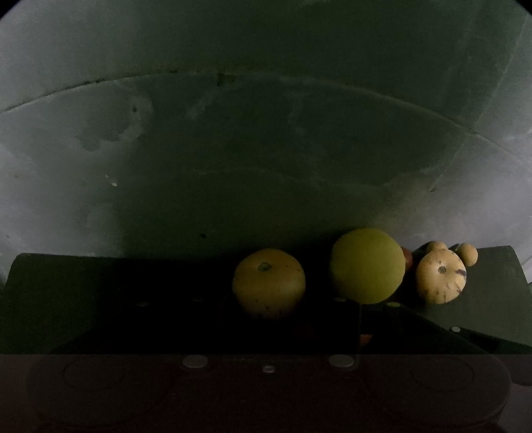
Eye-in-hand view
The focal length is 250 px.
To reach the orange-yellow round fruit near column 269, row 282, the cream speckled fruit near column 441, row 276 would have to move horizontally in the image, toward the left.
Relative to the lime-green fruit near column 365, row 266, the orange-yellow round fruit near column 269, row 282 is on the left in the image.
